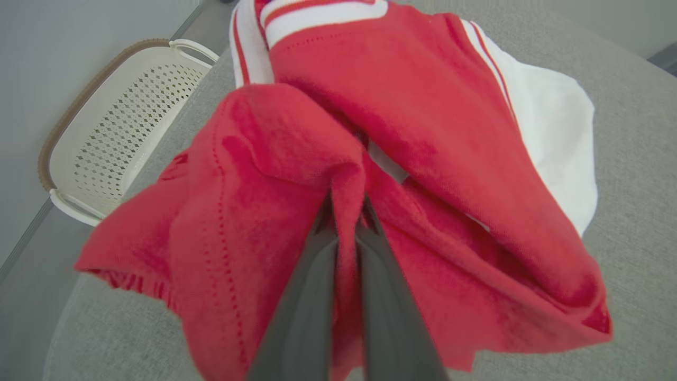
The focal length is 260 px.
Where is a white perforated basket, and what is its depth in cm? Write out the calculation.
Position in the image: (116, 120)
Opposite edges: (58, 207), (171, 41)
Size in pixels = √((171 - 58)² + (207 - 41)²) = 201 px
True size ≈ 30.1 cm
Depth = focal length × true size / size in pixels = 260 × 30.1 / 201 = 38.9 cm
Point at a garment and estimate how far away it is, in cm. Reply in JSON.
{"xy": [393, 111], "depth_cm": 10.1}
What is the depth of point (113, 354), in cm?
14.1
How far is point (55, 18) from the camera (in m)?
0.306
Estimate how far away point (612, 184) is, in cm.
17.8
